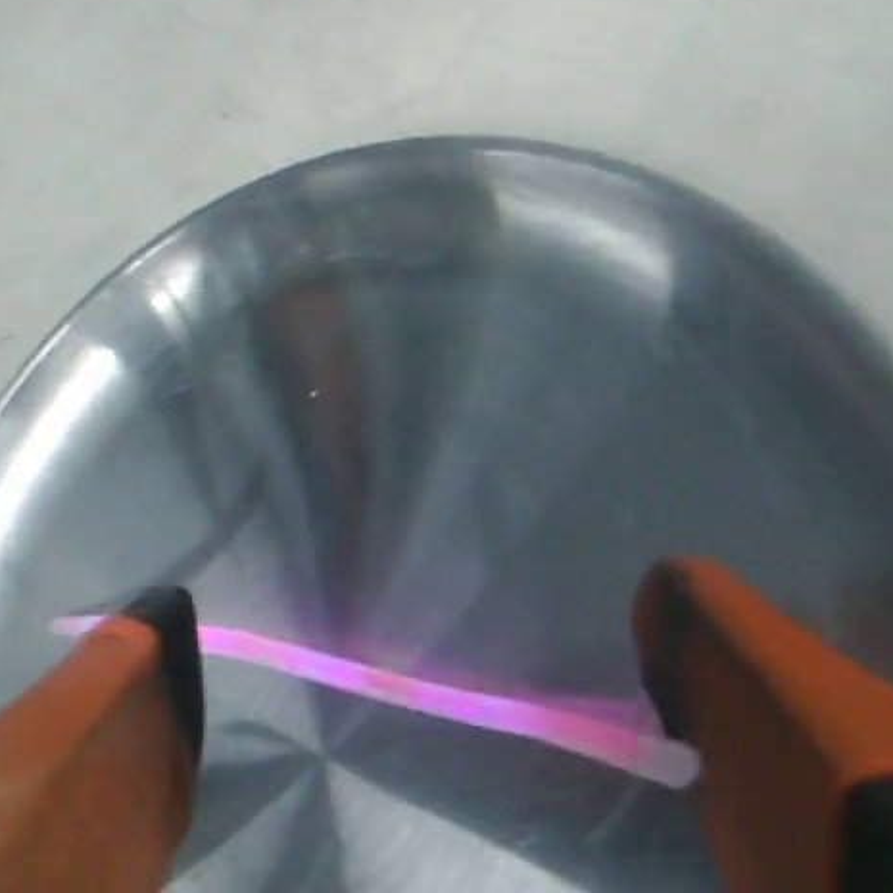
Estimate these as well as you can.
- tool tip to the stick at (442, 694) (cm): 5
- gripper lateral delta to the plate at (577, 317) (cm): 3 to the right
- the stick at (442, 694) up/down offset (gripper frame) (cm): 4 down
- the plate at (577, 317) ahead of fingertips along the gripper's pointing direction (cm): 7
